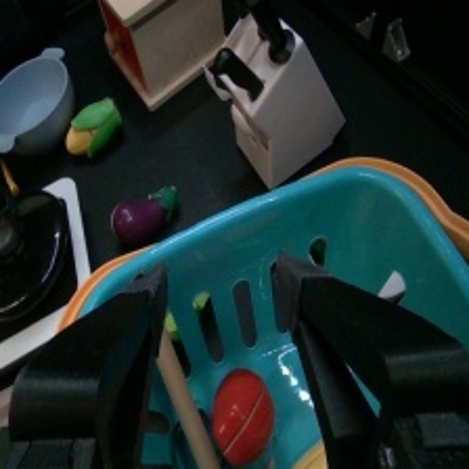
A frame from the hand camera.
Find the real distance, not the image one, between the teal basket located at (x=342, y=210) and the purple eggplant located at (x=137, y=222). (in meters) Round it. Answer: Around 0.22 meters.
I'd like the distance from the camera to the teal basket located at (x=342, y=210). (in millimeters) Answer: Depth: 250 millimeters.
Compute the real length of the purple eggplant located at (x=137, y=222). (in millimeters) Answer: It's about 72 millimeters long.
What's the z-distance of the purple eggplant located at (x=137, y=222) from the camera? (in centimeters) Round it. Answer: Roughly 38 centimeters from the viewpoint.
